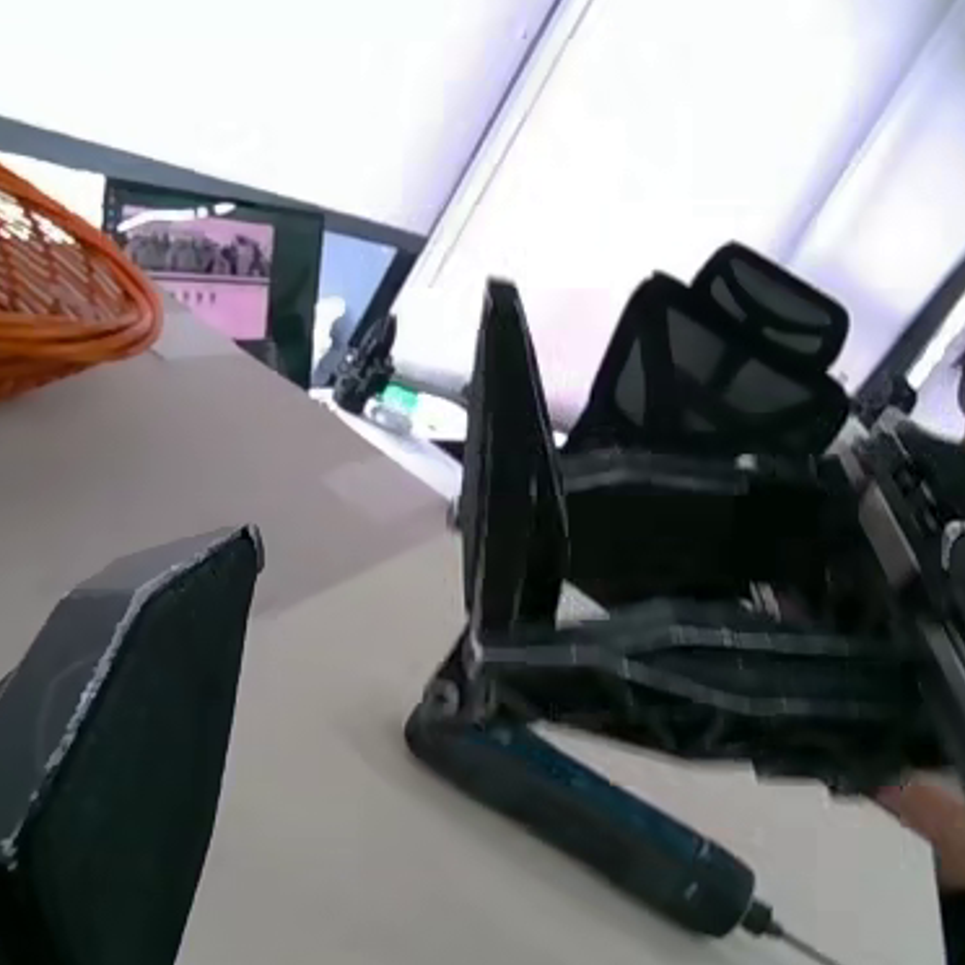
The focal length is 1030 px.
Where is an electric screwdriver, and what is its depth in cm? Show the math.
Pixel: (582, 813)
Edge pixels: (642, 902), (686, 828)
Size in the image = √((686 - 642)² + (902 - 828)²) = 86 px
Real size ≈ 3.8 cm
Distance = focal length × real size / size in the image = 1030 × 3.8 / 86 = 45.5 cm
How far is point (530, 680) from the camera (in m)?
0.143
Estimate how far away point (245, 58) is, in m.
1.068
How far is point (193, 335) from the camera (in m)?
0.786
